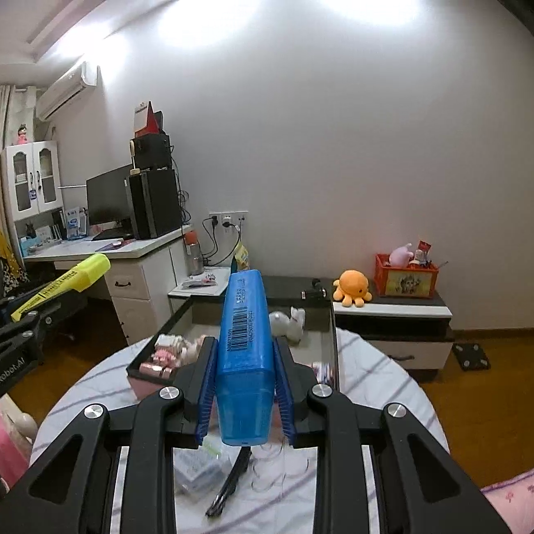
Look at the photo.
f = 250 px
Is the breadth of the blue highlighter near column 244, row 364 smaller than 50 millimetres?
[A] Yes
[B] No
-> [A]
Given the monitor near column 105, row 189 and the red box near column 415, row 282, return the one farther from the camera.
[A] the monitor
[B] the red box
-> [A]
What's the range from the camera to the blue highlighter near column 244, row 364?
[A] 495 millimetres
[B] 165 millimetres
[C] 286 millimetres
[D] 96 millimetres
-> [D]
